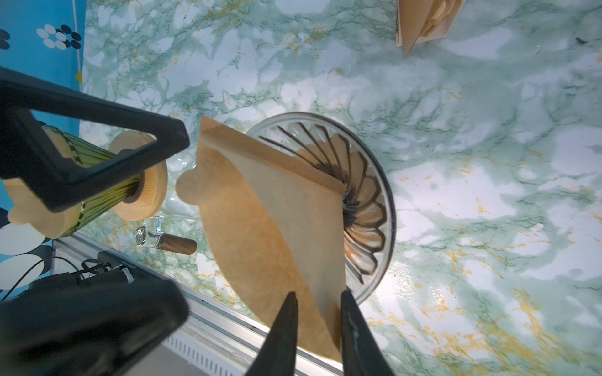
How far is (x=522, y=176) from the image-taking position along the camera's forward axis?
0.218 meters

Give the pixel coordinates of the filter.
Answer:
(277,228)

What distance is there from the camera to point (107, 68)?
0.453 metres

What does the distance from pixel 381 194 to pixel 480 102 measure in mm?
211

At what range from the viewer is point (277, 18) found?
1.018ft

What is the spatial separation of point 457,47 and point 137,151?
30.8 cm

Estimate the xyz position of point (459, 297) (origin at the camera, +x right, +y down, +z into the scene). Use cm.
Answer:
(15.9, 12.3, 23.9)

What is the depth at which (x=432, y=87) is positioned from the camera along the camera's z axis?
0.244m

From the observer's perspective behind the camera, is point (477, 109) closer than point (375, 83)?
Yes

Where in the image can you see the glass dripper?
(367, 182)

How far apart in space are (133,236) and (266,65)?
0.430 m

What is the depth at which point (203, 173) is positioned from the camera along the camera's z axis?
0.348 ft

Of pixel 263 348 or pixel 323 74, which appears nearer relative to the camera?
pixel 263 348

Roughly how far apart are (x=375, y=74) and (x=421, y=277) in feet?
0.790

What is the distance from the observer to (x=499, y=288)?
0.226 metres

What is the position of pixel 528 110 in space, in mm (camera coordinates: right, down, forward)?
(215, -70, 215)

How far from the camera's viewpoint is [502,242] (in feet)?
0.737

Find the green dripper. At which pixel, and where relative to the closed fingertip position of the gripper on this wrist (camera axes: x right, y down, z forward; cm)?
[105,208], offset (-21.1, -2.7, 11.4)

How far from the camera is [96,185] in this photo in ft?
0.377

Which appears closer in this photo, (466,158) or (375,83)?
(466,158)
